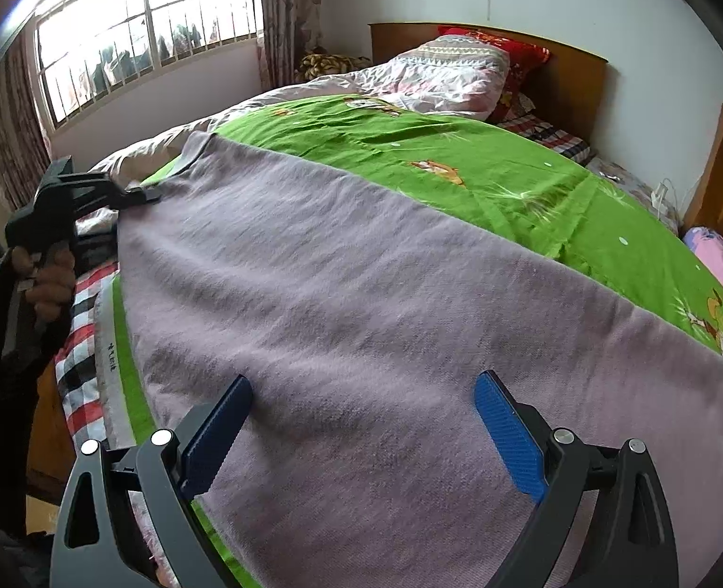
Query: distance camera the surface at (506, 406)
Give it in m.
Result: ~0.083 m
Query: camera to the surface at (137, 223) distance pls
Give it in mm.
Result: ~203 mm
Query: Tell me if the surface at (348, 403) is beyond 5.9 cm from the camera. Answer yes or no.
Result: yes
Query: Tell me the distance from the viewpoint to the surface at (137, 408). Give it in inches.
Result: ~4.7 in
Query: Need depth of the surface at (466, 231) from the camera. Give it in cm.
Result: ~16.4 cm
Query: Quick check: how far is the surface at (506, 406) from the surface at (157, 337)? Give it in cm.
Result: ~16.2 cm
